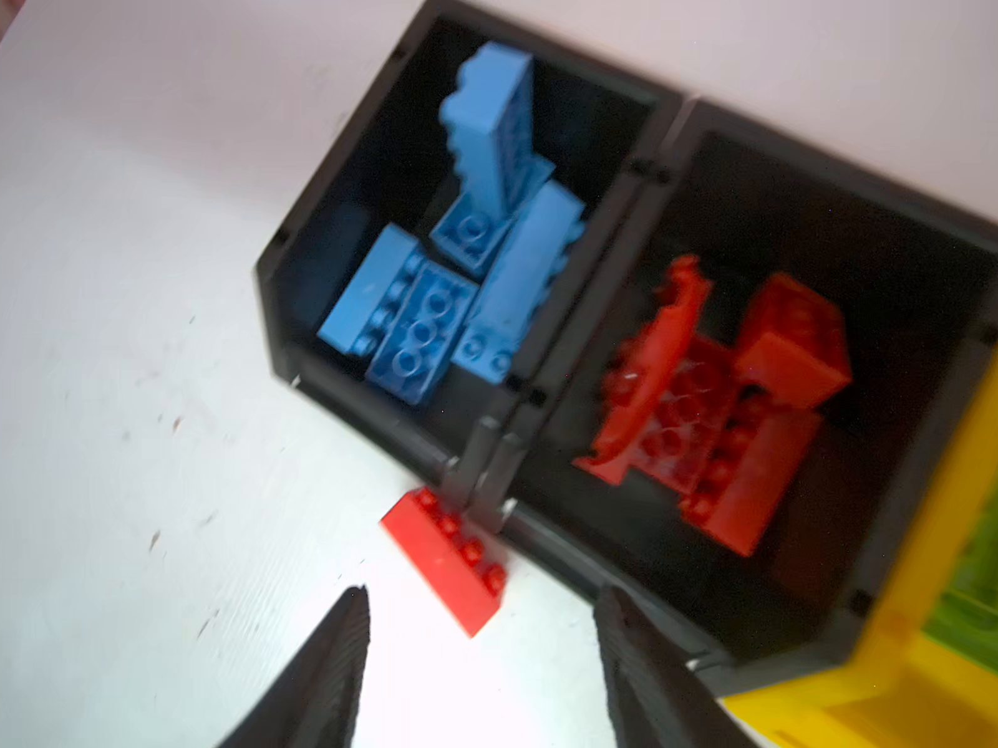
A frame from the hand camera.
measured depth of the red lego near [445, 554] - 19.9 cm
fingertip-to-yellow bin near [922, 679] lateral offset - 19.2 cm to the right
left or right from the gripper to the red lego near [445, 554] - Left
the yellow bin ahead of fingertips along the approach axis - 4.9 cm
Tool tip up/down in camera frame to the yellow bin - Down
